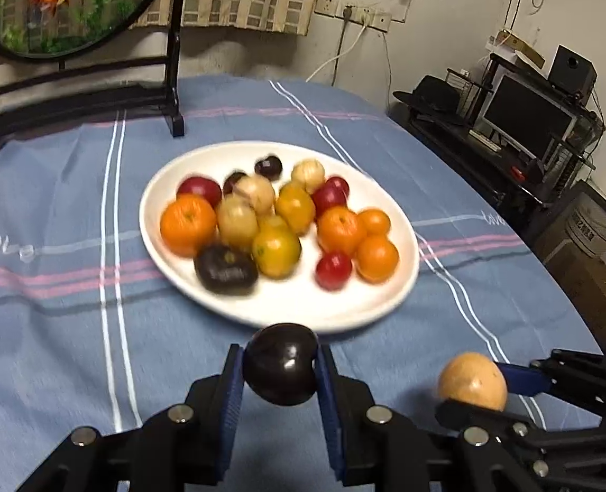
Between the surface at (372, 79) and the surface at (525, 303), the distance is 1.220 meters.
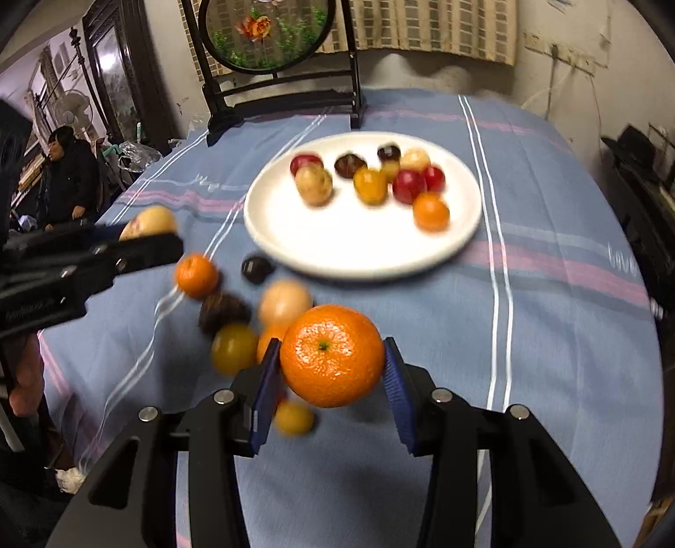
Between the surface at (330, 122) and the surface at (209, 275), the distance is 0.416 meters.
